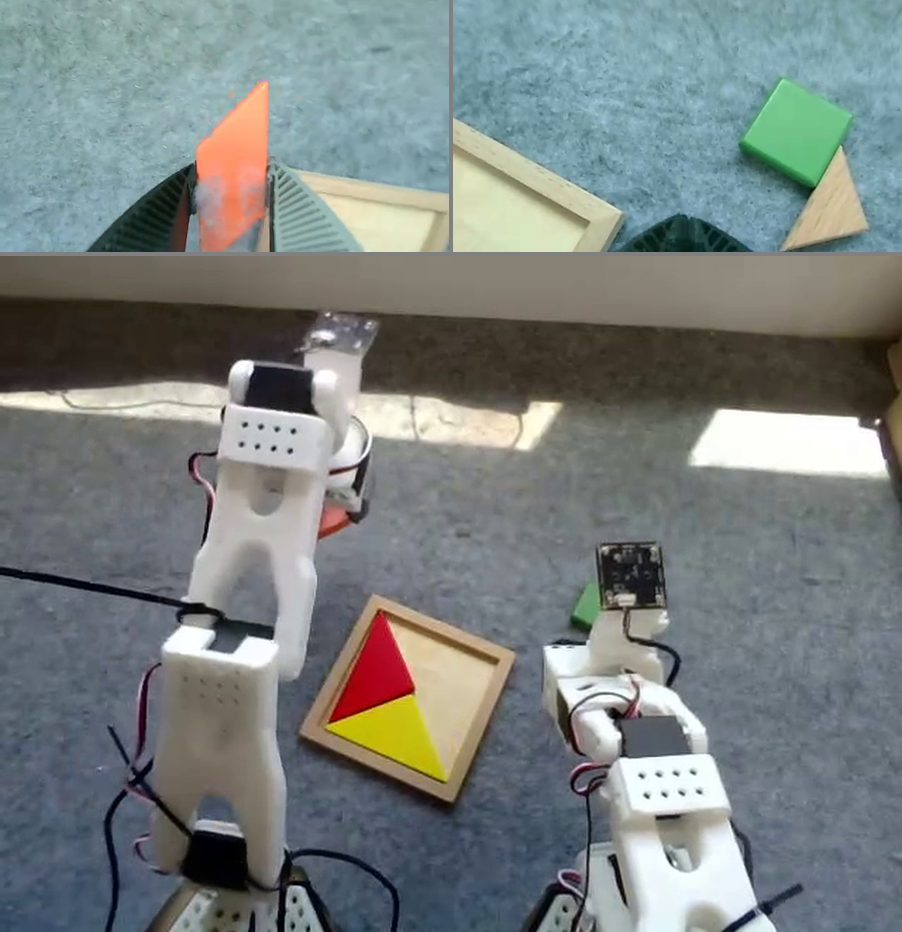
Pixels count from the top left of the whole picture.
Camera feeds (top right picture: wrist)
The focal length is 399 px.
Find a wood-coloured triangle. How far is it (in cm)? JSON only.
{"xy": [830, 205], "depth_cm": 15.6}
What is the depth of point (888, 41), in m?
0.183
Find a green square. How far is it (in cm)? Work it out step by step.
Location: (797, 132)
Edge pixels: (761, 112), (833, 153)
Apparent size = √((833 − 761)² + (153 − 112)²) = 83 px
Physical size ≈ 3.4 cm
Depth = focal length × physical size / apparent size = 399 × 3.4 / 83 = 16.3 cm
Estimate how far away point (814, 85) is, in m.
0.180
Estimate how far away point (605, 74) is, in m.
0.185
